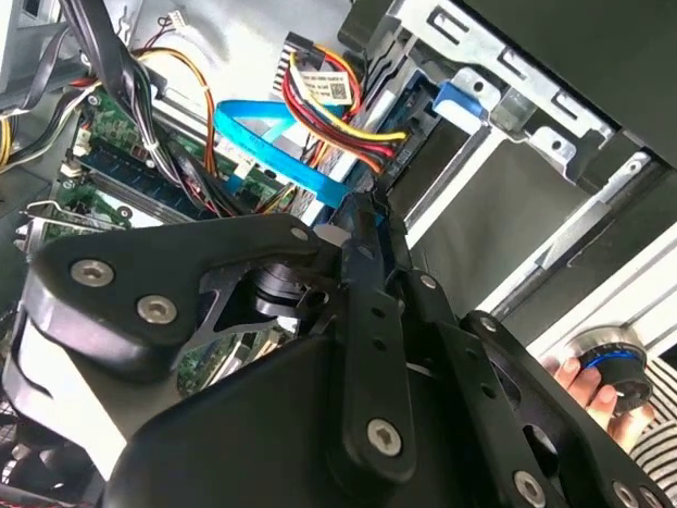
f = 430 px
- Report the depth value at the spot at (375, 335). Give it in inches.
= 3.3
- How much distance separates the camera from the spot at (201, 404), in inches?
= 2.5
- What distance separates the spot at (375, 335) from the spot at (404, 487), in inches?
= 1.1
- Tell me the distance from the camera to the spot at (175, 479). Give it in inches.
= 2.1
